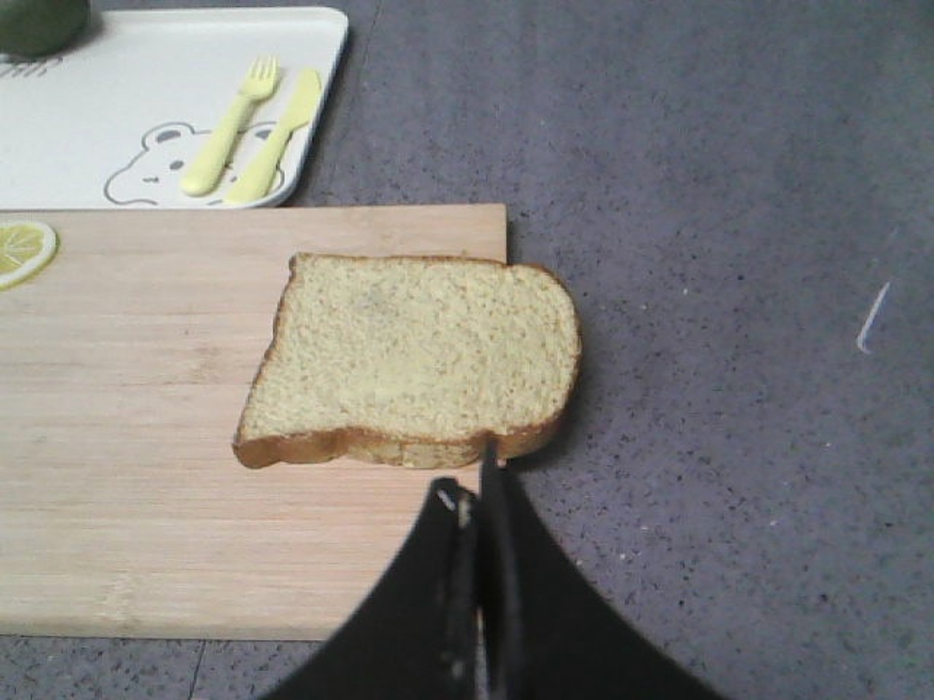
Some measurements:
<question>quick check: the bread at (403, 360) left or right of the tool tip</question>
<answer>Hmm, left.</answer>
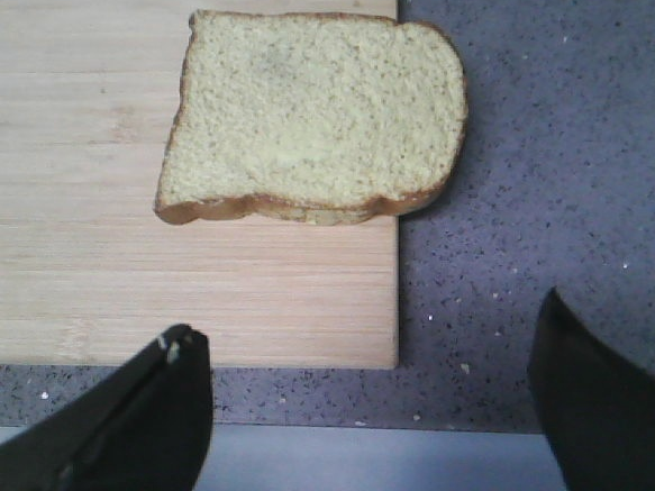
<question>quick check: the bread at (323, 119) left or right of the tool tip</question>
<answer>Hmm, left.</answer>
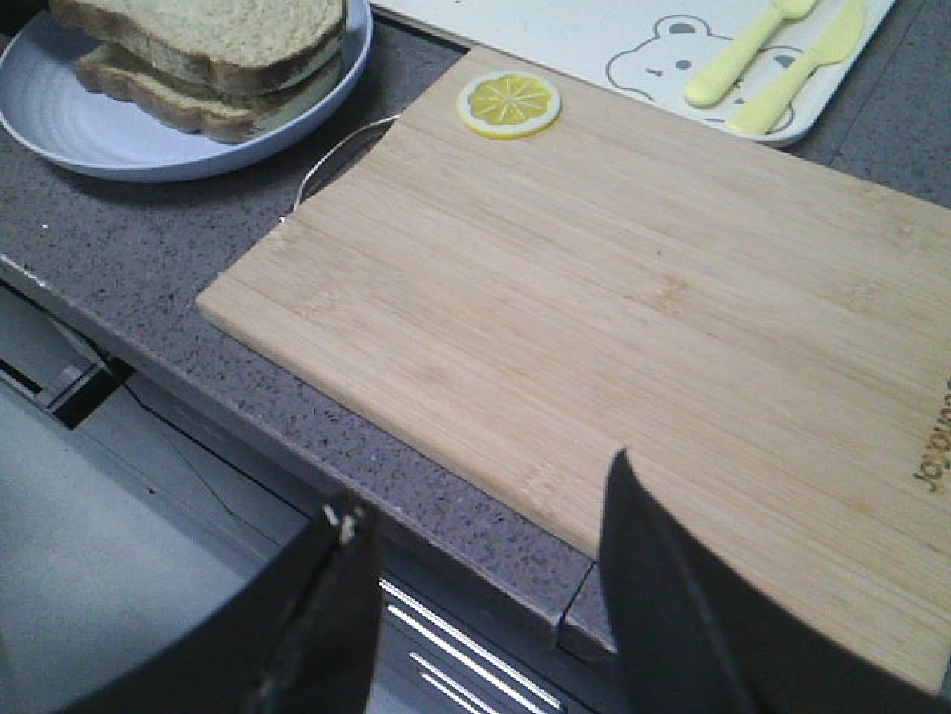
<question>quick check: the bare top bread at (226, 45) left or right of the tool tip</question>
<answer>Hmm, left.</answer>
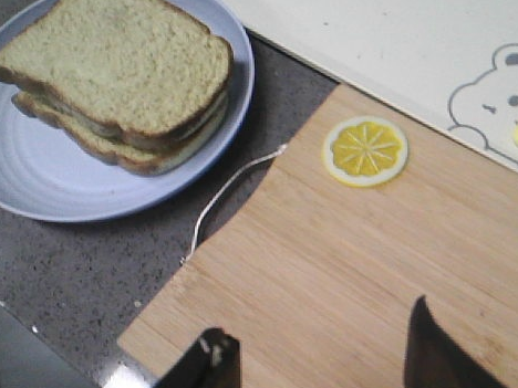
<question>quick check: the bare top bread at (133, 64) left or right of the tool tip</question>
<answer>Hmm, left.</answer>
